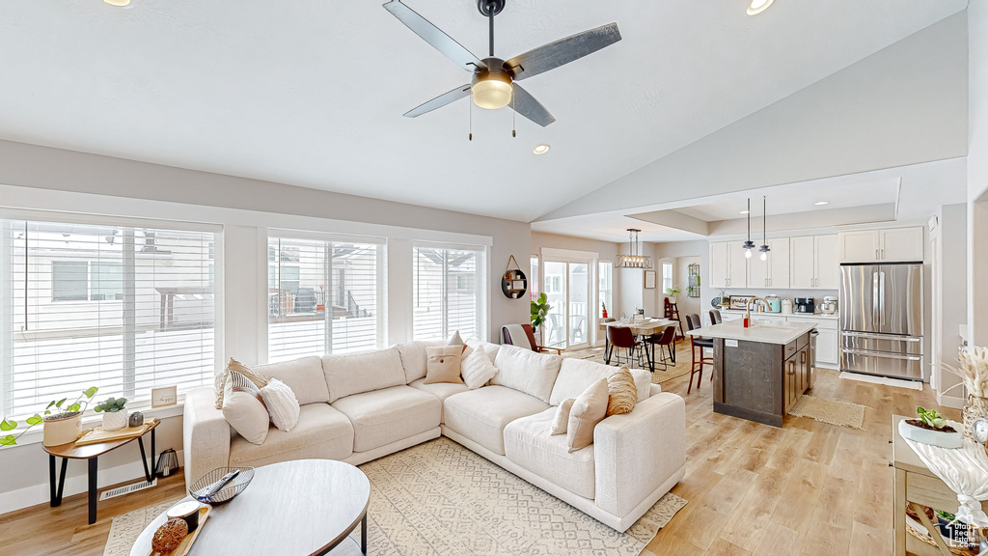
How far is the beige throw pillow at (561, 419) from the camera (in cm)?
262.1
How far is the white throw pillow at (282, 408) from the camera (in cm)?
281.4
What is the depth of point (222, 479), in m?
1.960
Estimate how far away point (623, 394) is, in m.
2.557
